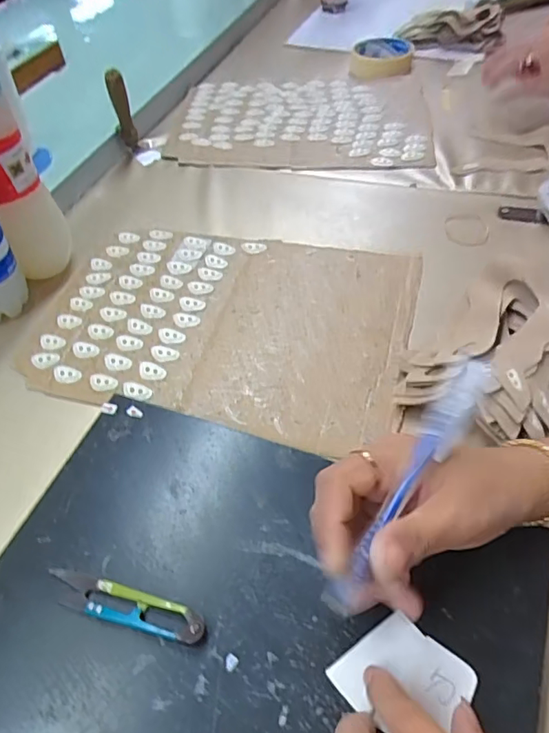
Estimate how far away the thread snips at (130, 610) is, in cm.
29.8
